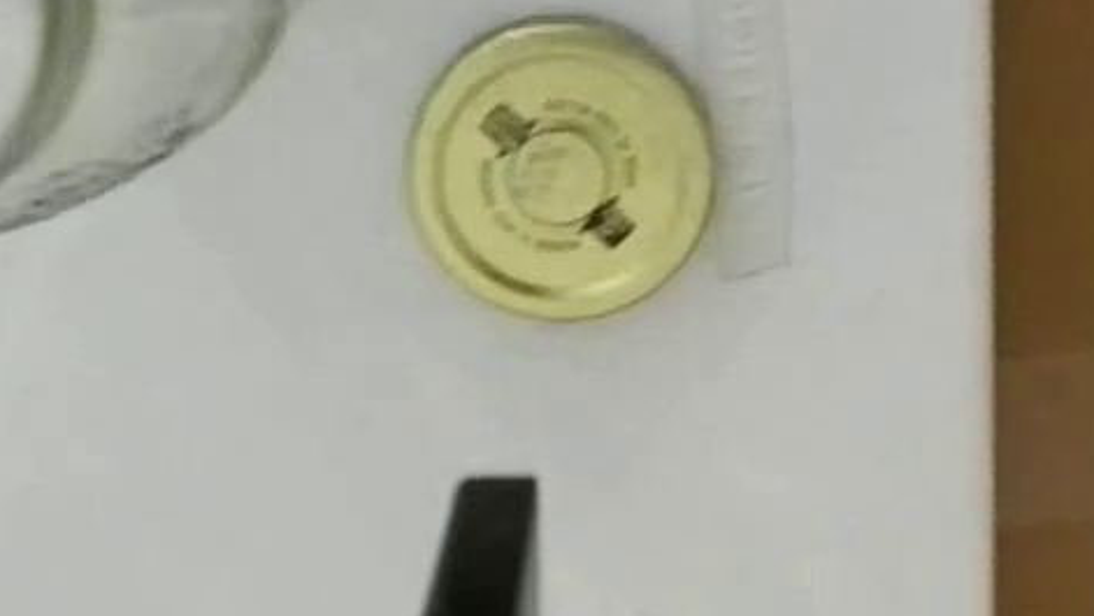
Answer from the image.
Prompt: width check, the lid at column 560, row 173 vs 30 mm: is it wider
Response: yep

Prompt: What distance is the lid at column 560, row 173 from the camera at? Tell me briefly.
Response: The camera sees the lid at column 560, row 173 at a depth of 363 mm.

